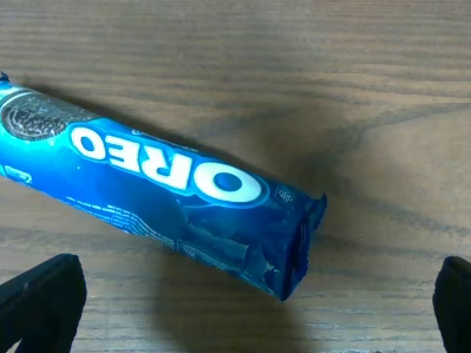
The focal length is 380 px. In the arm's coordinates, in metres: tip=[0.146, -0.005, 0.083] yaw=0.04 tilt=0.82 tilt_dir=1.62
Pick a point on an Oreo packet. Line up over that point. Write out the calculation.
Oreo packet: at (231, 217)
Where the gripper would land: (255, 280)
Offset right in the picture: about -0.010 m
Offset up in the picture: about 0.024 m
Picture right, in the arm's axes = (cos(yaw), sin(yaw)) = (cos(0.04), sin(0.04)) = (0.999, 0.040)
Picture up, in the arm's axes = (-sin(yaw), cos(yaw)) = (-0.040, 0.999)
Move = offset right * picture right + offset up * picture up = -0.010 * (0.999, 0.040) + 0.024 * (-0.040, 0.999) = (-0.011, 0.024) m
Goal = tip + move = (0.146, -0.005) + (-0.011, 0.024) = (0.135, 0.019) m
Length of the move = sqrt((-0.011)^2 + 0.024^2) = 0.026 m
Lined up before moving (within 0.02 m)? 0.026 >= 0.02, so no
